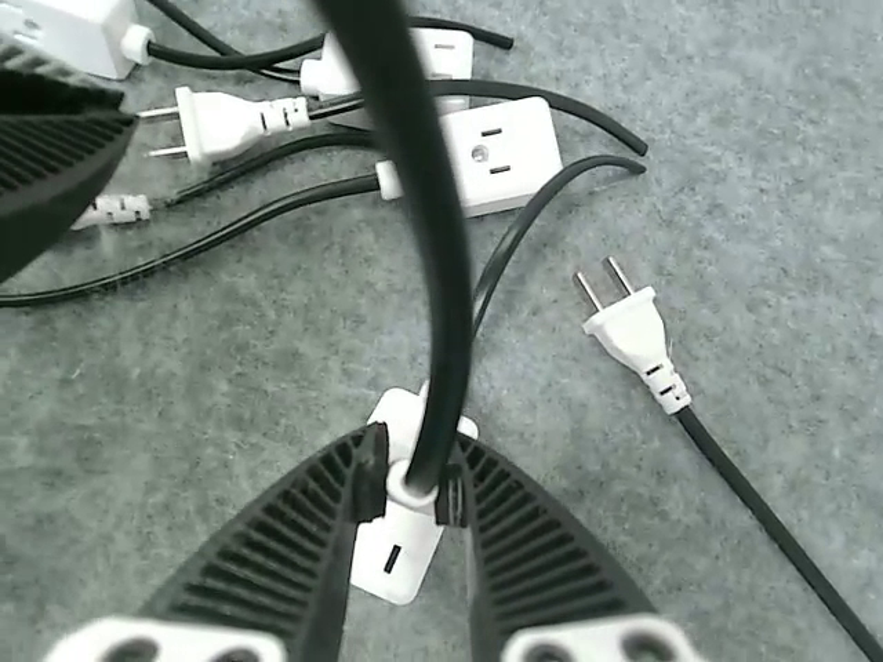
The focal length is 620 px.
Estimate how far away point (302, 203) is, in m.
0.199
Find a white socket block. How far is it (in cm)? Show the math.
Position in the image: (504, 155)
Endpoints: (493, 105), (515, 208)
Size in pixels = sqrt((515 - 493)^2 + (208 - 105)^2) = 105 px
Real size: about 3.2 cm
Distance = focal length * real size / size in pixels = 620 * 3.2 / 105 = 18.9 cm
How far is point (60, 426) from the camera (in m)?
0.171
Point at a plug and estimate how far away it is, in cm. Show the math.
Position in the image: (629, 330)
Endpoints: (604, 348), (664, 327)
Size in pixels = sqrt((664 - 604)^2 + (348 - 327)^2) = 64 px
Real size: about 2.0 cm
Distance = focal length * real size / size in pixels = 620 * 2.0 / 64 = 19.4 cm
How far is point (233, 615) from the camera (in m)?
0.080
